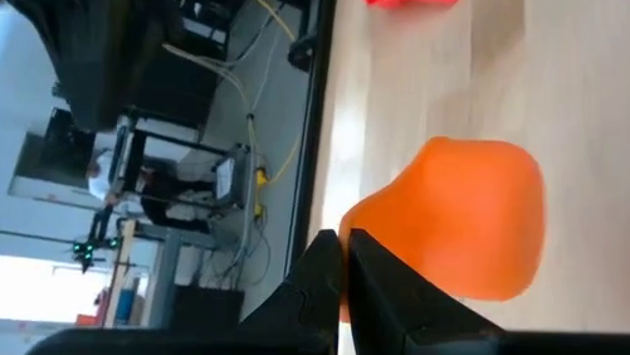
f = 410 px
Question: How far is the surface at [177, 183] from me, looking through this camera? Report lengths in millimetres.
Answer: 3867 mm

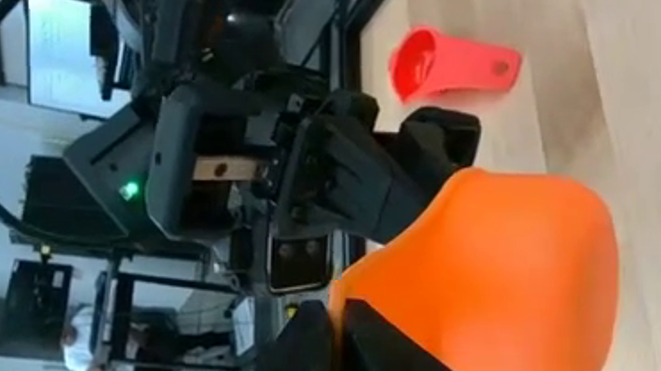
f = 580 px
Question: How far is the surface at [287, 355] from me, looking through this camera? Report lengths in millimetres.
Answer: 78 mm

